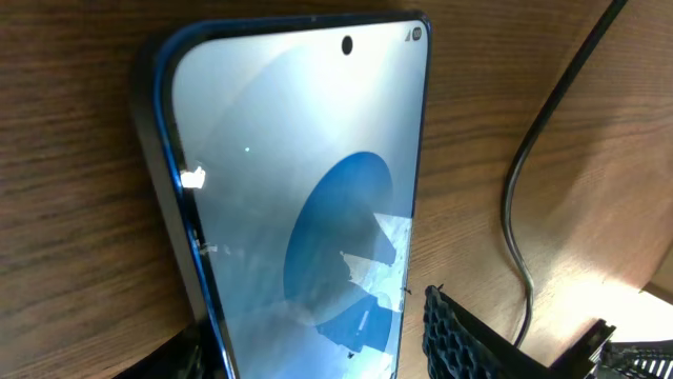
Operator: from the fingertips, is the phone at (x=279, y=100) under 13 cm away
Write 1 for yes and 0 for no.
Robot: 1
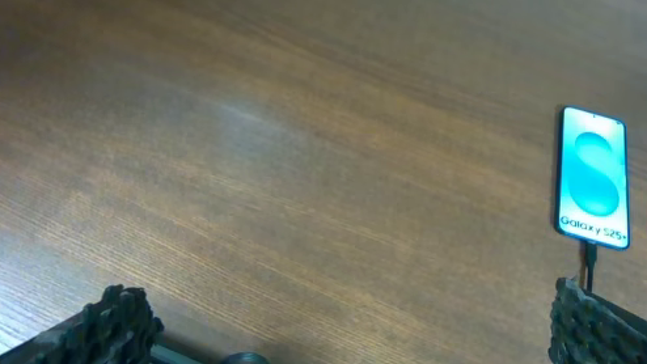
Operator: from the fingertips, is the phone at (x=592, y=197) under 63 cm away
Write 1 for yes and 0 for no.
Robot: 1
